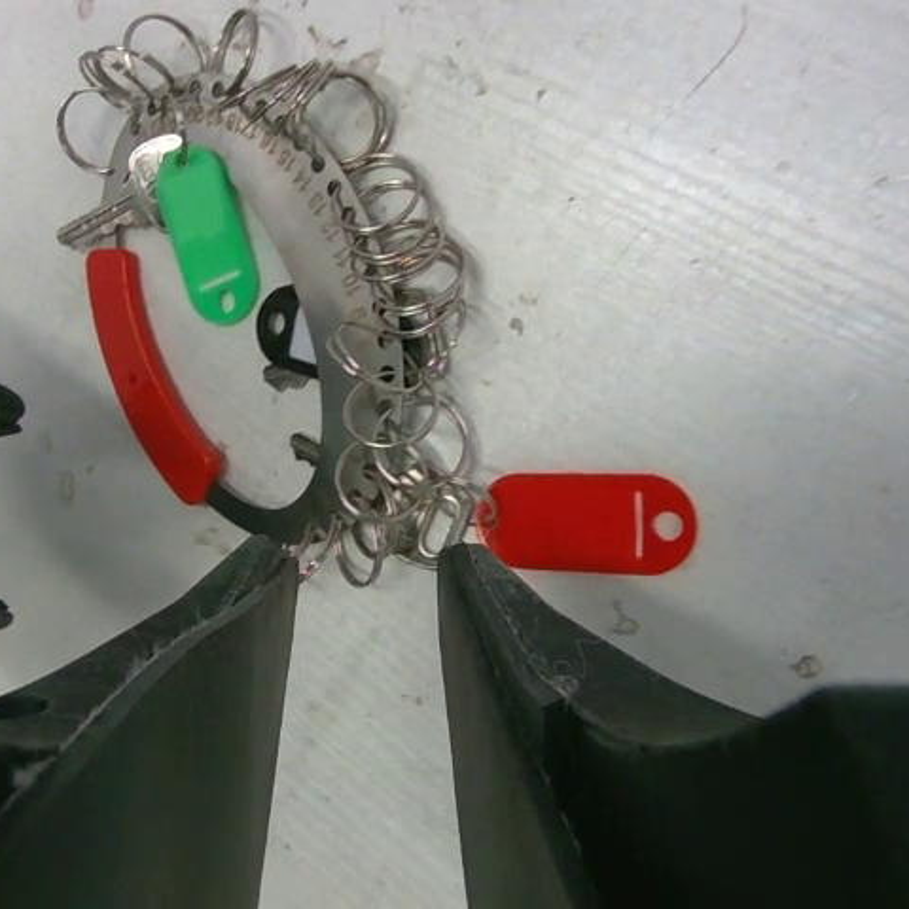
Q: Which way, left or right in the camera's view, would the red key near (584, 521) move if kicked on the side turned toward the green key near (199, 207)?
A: right
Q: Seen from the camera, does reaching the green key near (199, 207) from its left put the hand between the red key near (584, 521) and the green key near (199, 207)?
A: no
